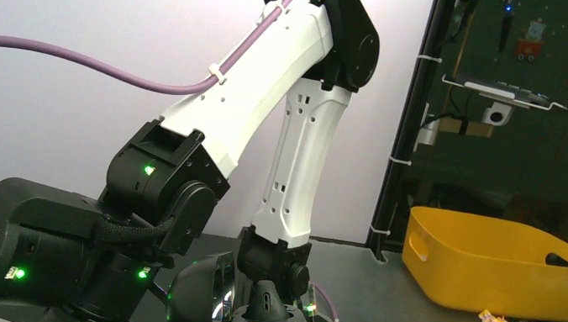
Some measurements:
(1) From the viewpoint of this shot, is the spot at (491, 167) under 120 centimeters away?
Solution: no
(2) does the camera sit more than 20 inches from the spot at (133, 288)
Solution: no
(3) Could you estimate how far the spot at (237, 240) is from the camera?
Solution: Looks like 73 centimeters.
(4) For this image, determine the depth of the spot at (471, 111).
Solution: Approximately 77 centimeters.
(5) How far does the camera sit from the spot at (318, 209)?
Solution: Roughly 79 centimeters from the viewpoint.
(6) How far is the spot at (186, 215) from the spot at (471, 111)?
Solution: About 71 centimeters.
